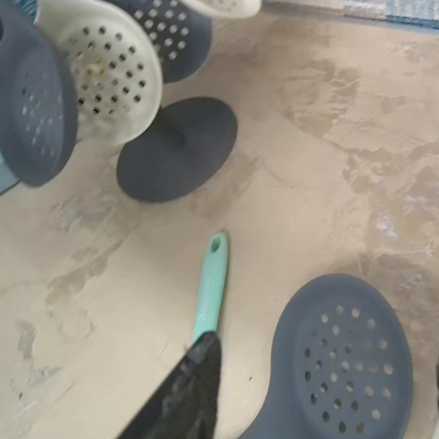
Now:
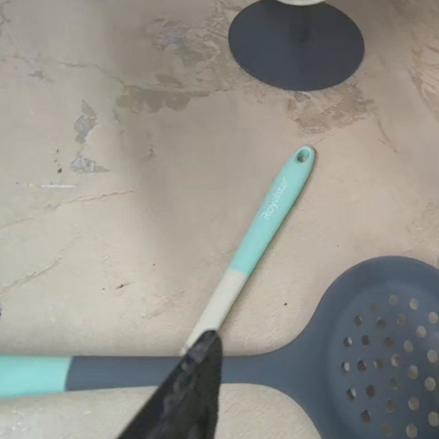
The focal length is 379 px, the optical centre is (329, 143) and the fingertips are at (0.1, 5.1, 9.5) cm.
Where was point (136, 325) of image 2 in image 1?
out of view
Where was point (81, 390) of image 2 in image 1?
out of view
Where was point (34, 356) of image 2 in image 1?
out of view
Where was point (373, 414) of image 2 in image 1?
[346, 421]
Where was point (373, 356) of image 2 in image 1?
[329, 373]
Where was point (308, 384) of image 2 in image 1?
[291, 432]
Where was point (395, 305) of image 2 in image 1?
[328, 321]
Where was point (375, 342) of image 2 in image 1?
[326, 361]
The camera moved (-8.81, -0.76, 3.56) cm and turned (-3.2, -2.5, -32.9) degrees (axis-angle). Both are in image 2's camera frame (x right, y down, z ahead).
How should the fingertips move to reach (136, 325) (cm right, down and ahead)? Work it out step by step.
Same point in image 1: out of view, so can't triangulate
Estimated depth ≈ 22.7 cm
Right of the camera ≈ -11.6 cm
Down from the camera ≈ 10.2 cm
From the fingertips = (right, down, depth) - fingertips = (-11.6, 10.2, 22.7) - (0.1, 5.1, 9.5) = (-11.7, 5.1, 13.2) cm
Between the fingers? no
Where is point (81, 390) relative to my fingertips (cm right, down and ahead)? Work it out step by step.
Same point in image 1: out of view, so can't triangulate
Estimated depth ≈ 19.1 cm
Right of the camera ≈ -12.6 cm
Down from the camera ≈ 11.7 cm
From the fingertips = (right, down, depth) - fingertips = (-12.6, 11.7, 19.1) - (0.1, 5.1, 9.5) = (-12.7, 6.6, 9.6) cm
Between the fingers? no
